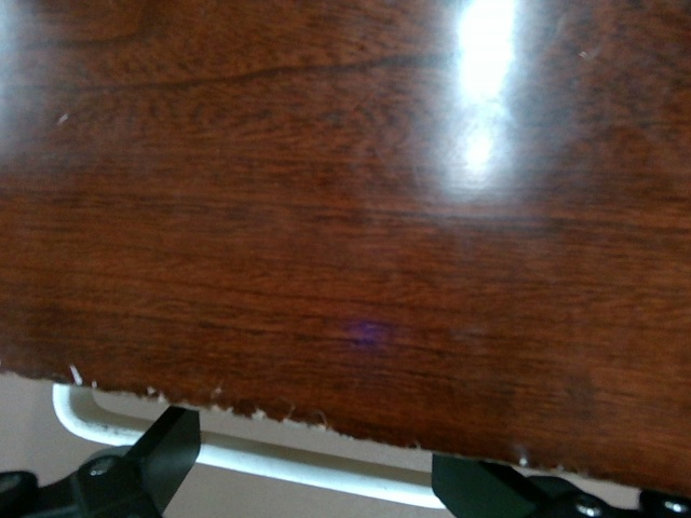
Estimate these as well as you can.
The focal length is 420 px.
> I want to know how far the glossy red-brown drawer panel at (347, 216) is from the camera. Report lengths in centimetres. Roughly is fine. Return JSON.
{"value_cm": 10}
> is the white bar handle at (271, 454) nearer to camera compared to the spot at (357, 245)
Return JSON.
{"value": false}
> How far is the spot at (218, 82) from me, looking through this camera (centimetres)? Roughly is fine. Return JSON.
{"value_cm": 11}
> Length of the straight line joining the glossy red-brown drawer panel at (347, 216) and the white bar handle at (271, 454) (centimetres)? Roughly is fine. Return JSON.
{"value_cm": 10}
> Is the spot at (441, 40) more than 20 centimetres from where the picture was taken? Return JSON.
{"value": false}
